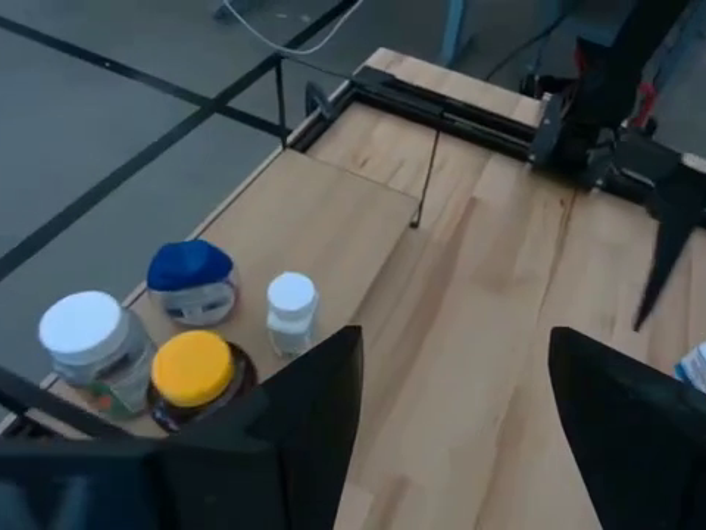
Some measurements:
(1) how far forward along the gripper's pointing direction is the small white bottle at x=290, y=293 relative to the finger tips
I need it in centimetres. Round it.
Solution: About 27 centimetres.
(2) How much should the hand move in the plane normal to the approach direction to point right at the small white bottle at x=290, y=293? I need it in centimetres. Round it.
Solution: You'd move 12 centimetres to the left and 10 centimetres down.
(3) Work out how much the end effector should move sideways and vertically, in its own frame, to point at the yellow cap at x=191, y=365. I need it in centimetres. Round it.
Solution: The alignment correction needed for the yellow cap at x=191, y=365 in gripper coordinates is 15 centimetres to the left and 10 centimetres down.
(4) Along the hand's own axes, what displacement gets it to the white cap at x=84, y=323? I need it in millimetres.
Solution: In the end effector's own frame, reaching the white cap at x=84, y=323 takes a move of 241 millimetres to the left, 90 millimetres down and 195 millimetres forward.
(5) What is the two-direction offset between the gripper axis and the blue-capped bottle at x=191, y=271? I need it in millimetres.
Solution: In the end effector's frame, pointing the fingers straight at the blue-capped bottle at x=191, y=271 calls for a shift of 201 millimetres to the left and 82 millimetres down.
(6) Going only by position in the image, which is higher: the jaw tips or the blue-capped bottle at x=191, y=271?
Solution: The blue-capped bottle at x=191, y=271 is higher in the image.
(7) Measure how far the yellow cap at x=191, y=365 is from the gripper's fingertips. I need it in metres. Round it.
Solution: approx 0.25 metres
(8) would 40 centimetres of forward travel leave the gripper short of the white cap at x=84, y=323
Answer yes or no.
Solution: No.
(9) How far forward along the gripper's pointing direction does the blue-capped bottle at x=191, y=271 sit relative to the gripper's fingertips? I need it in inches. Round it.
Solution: The blue-capped bottle at x=191, y=271: 11 inches.
